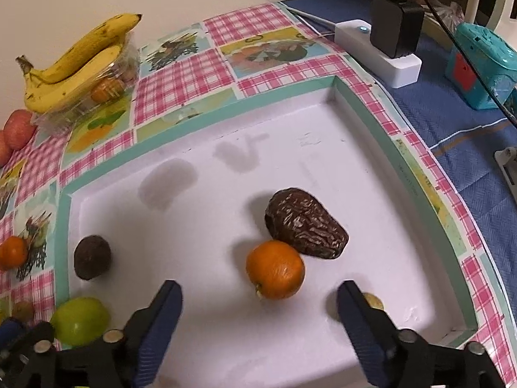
Query: Would a gripper moving from the green fruit @ x=79, y=322 to the white power strip need to go rightward in the frame?
Result: yes
Query: Which half, bottom or top, does the green fruit @ x=79, y=322 occupy after the frame is given a three-quarter turn anticlockwise?
Result: top
Query: If the robot must leave behind whichever item appears nearer the bottom of the photo, which of the white power strip or the green fruit @ x=79, y=322 does it take?
Result: the white power strip
Query: Which side of centre would the white power strip appear on in a copy of this photo wrongly mirrored left-to-right twice, right or left?
Result: right
Query: If you guide a person facing the camera toward the white tray @ x=180, y=213 by clock directions, with 12 straight ahead, is it closer to 9 o'clock or 3 o'clock?
Result: 3 o'clock
Query: To touch the orange @ x=274, y=266, would the camera have to travel farther than the white power strip is from it?
Result: no
